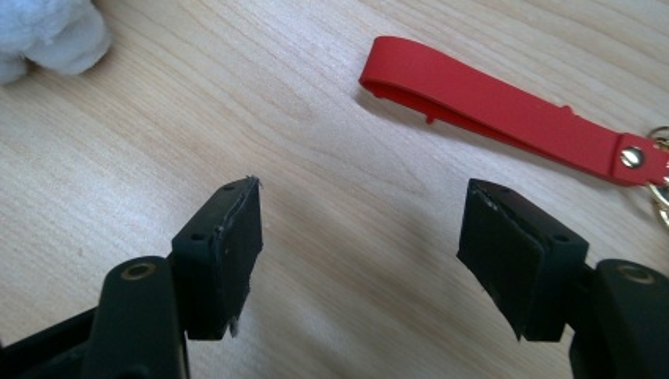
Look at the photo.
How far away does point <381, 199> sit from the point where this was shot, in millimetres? 120 mm
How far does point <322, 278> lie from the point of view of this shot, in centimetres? 11.6 cm
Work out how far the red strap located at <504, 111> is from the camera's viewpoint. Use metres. 0.113 m
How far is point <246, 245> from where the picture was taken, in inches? 3.3 in
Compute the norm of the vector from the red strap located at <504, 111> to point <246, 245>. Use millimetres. 92 mm
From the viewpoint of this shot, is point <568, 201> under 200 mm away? Yes
